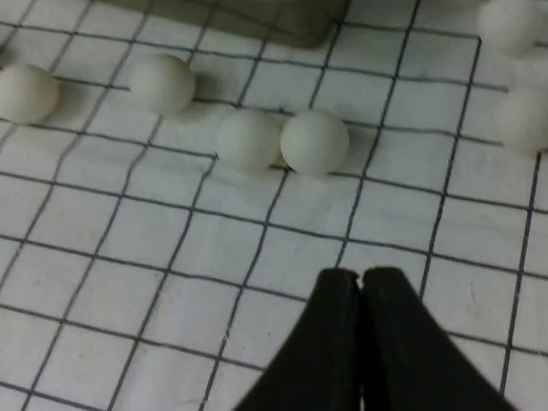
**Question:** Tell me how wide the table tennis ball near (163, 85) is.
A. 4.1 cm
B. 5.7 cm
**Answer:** A

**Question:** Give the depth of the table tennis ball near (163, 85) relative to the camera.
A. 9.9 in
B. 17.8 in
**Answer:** B

